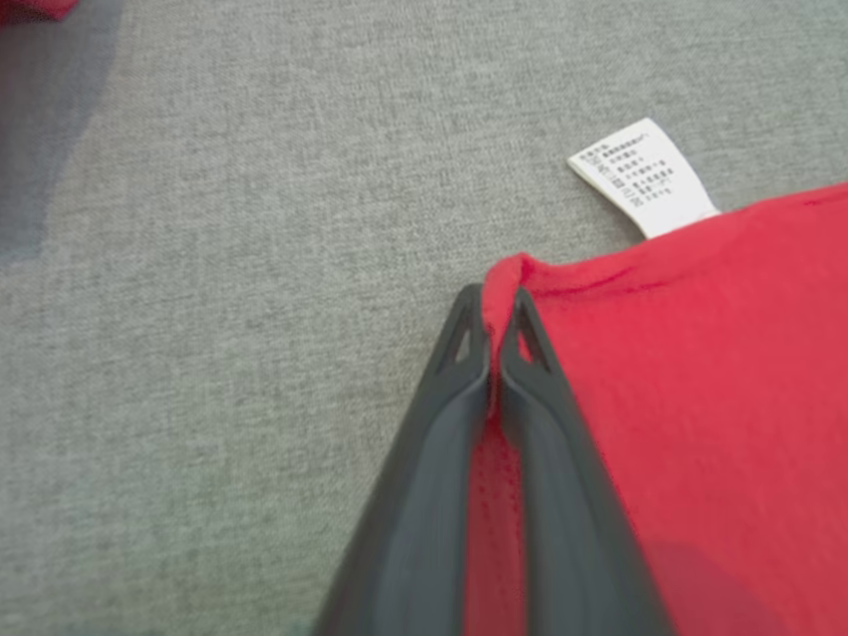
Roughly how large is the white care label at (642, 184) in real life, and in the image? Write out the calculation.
Actual size: about 2.9 cm
Edges: (608, 136), (675, 229)
Size in pixels = sqrt((675 - 608)^2 + (229 - 136)^2) = 115 px
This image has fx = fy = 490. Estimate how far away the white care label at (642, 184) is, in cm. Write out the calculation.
Depth = focal length * actual size / size in pixels = 490 * 2.9 / 115 = 12.4 cm
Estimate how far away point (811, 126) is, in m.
0.131
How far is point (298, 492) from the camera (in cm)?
9.7
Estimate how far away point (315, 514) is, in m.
0.096
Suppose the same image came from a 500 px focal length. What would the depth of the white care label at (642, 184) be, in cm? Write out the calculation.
Depth = focal length * actual size / size in pixels = 500 * 2.9 / 115 = 12.6 cm
